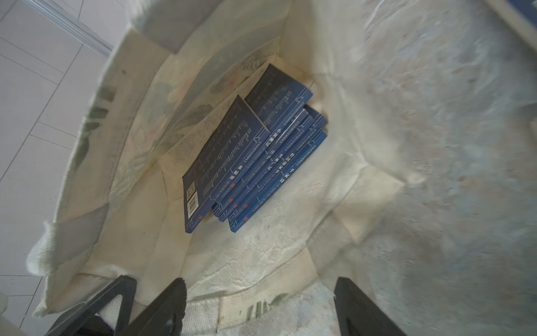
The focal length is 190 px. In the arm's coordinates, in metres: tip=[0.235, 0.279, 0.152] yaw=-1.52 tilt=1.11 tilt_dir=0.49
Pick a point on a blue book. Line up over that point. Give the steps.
Blue book: pixel (241, 133)
Spot straight below the gripper: (319, 282)
Offset right in the image ~ -0.089 m
Offset up in the image ~ 0.171 m
Image right, in the arm's axes = (cos(yaw), sin(yaw)) = (cos(-1.52), sin(-1.52)) = (0.051, -0.999)
Image up, in the arm's axes = (-sin(yaw), cos(yaw)) = (0.999, 0.051)
Move = offset right * image right + offset up * image up = -0.089 * (0.051, -0.999) + 0.171 * (0.999, 0.051) = (0.166, 0.098) m
Goal = tip + move = (0.235, 0.279) + (0.166, 0.098) = (0.401, 0.377) m
Distance to move = sqrt(0.166**2 + 0.098**2) = 0.193 m
Lined up to begin with (within 0.02 m)? 0.193 >= 0.02, so no
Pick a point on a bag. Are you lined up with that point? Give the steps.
Bag: pixel (194, 53)
Spot straight below the gripper: (319, 282)
Offset right in the image ~ -0.012 m
Offset up in the image ~ 0.123 m
Image right, in the arm's axes = (cos(yaw), sin(yaw)) = (cos(-1.52), sin(-1.52)) = (0.051, -0.999)
Image up, in the arm's axes = (-sin(yaw), cos(yaw)) = (0.999, 0.051)
Move = offset right * image right + offset up * image up = -0.012 * (0.051, -0.999) + 0.123 * (0.999, 0.051) = (0.122, 0.018) m
Goal = tip + move = (0.235, 0.279) + (0.122, 0.018) = (0.357, 0.297) m
Distance to move = sqrt(0.122**2 + 0.018**2) = 0.123 m
Lined up (within 0.02 m)? 0.123 >= 0.02, so no
